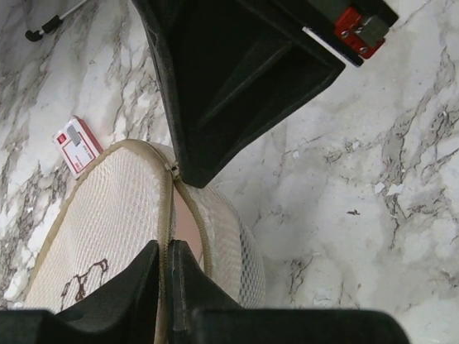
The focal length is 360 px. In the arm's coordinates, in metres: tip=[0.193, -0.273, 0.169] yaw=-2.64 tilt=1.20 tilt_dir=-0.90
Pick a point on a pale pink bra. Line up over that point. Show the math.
Pale pink bra: at (187, 223)
Going straight down, the gripper lands at: (244, 274)
Offset right in the picture ≈ 0.004 m
Offset up in the picture ≈ 0.012 m
Picture right, in the arm's axes = (cos(yaw), sin(yaw)) = (cos(-2.64), sin(-2.64)) = (-0.877, -0.481)
Picture up, in the arm's axes = (-sin(yaw), cos(yaw)) = (0.481, -0.877)
Move = offset right × picture right + offset up × picture up = 0.004 × (-0.877, -0.481) + 0.012 × (0.481, -0.877) = (0.002, -0.012) m
Goal = tip + move = (0.193, -0.273) + (0.002, -0.012) = (0.195, -0.285) m
Length of the move = √(0.002² + (-0.012)²) = 0.012 m
Lined up to begin with (within 0.02 m)? 0.012 < 0.02, so yes
